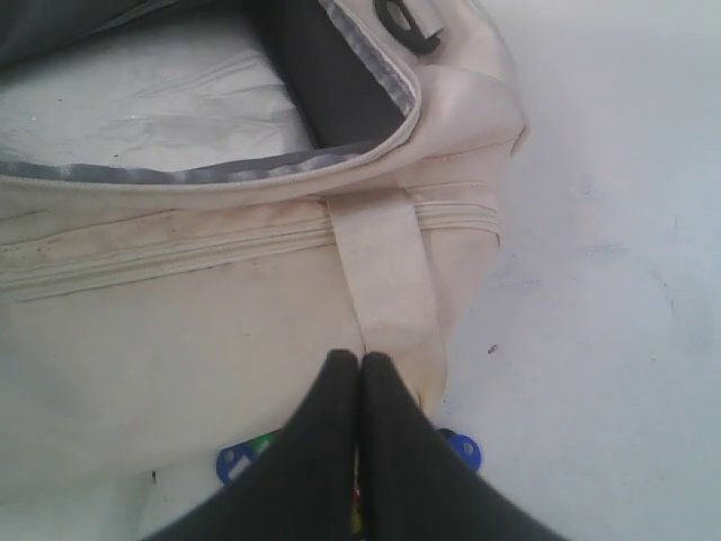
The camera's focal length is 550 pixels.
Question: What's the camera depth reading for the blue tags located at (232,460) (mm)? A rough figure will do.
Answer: 310 mm.

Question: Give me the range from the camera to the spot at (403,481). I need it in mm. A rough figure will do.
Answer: 71 mm.

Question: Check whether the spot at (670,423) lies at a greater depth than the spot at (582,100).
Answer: No.

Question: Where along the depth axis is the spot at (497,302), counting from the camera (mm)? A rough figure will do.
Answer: 360 mm.

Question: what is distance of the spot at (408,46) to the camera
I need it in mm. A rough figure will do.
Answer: 301 mm.

